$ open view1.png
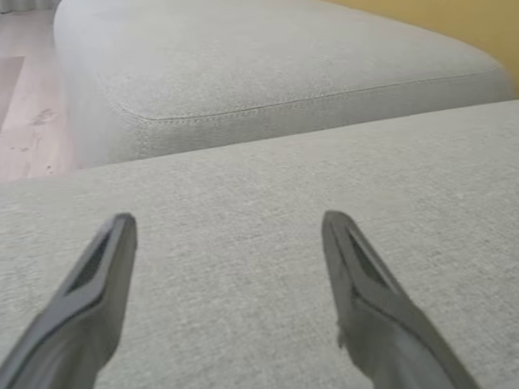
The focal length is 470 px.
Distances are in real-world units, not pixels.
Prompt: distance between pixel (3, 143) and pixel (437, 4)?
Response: 42.6 inches

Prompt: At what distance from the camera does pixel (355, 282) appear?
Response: 3.1 inches

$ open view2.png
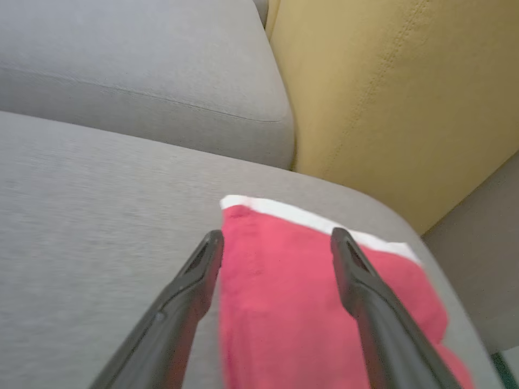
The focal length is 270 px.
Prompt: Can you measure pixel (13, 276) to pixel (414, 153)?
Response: 17.8 inches

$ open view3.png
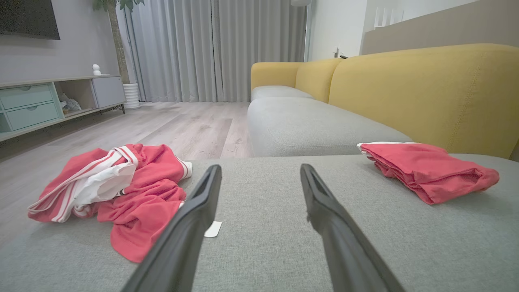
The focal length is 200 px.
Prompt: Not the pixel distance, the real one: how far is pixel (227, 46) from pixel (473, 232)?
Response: 149.1 inches

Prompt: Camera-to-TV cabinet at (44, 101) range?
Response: 59.7 inches

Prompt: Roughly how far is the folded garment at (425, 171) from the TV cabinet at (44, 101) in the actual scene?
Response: 94.5 inches

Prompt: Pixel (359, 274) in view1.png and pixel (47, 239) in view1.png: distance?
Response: 6.6 inches

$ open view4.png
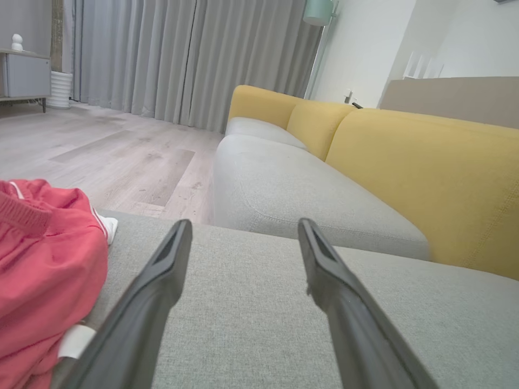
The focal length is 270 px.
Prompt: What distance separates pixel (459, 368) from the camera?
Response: 10.0 inches

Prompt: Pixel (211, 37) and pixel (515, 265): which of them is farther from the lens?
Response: pixel (211, 37)

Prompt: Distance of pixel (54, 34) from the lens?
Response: 97.2 inches

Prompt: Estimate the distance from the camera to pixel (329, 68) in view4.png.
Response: 116.0 inches

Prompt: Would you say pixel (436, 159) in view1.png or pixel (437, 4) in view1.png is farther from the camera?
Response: pixel (437, 4) in view1.png

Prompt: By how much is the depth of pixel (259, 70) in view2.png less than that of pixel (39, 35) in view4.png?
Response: 76.1 inches

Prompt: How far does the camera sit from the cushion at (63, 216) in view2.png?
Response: 6.8 inches

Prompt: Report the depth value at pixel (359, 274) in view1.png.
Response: 3.2 inches

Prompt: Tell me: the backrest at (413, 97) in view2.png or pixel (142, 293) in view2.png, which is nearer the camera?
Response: pixel (142, 293) in view2.png

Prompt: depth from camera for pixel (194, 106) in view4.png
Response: 138.4 inches

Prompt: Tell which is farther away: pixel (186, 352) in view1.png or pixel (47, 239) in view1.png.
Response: pixel (47, 239) in view1.png

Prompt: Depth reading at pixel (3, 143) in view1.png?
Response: 47.3 inches

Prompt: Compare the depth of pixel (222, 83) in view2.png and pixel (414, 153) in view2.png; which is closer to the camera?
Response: pixel (414, 153) in view2.png

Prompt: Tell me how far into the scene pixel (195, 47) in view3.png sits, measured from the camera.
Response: 131.3 inches

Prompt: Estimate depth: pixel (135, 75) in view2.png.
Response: 16.1 inches

